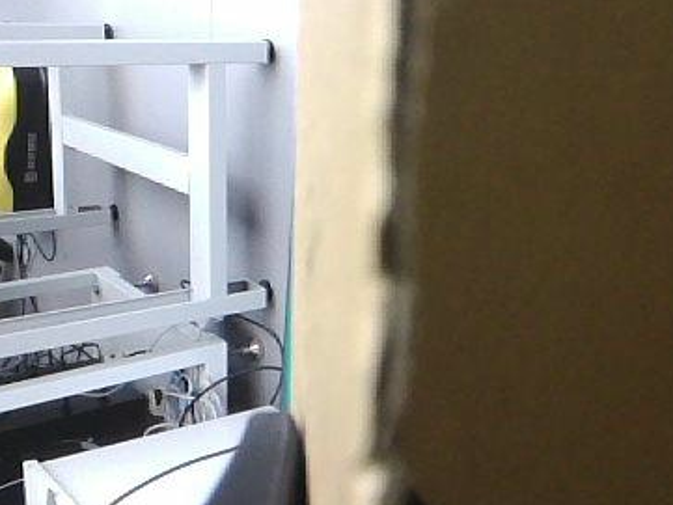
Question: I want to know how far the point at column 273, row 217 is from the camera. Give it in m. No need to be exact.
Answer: Approximately 2.4 m

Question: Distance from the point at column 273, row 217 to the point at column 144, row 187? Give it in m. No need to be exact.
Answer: Approximately 0.8 m

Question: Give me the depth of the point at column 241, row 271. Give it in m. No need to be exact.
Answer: Approximately 2.5 m

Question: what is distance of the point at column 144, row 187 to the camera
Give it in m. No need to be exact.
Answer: Approximately 3.0 m

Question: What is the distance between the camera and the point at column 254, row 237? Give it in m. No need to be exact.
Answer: Approximately 2.4 m

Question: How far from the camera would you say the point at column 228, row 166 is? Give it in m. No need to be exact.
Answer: Approximately 2.5 m

